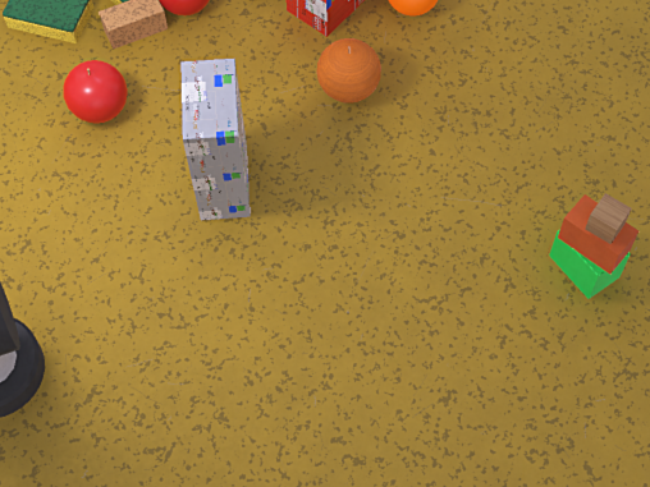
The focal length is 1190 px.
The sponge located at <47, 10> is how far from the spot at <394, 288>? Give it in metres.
About 0.56 m.
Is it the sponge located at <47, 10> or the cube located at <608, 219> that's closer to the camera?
The cube.
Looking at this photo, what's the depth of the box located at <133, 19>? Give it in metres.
About 1.46 m.
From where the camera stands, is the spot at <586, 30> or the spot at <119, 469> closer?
The spot at <119, 469>.
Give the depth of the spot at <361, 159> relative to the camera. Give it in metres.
About 1.40 m.
